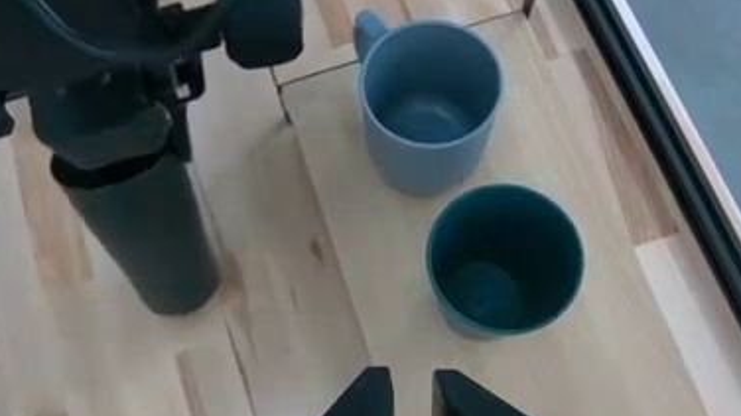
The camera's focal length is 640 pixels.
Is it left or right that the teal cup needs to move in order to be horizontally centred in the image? left
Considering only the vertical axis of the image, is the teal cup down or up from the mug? down
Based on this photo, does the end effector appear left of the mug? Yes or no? yes
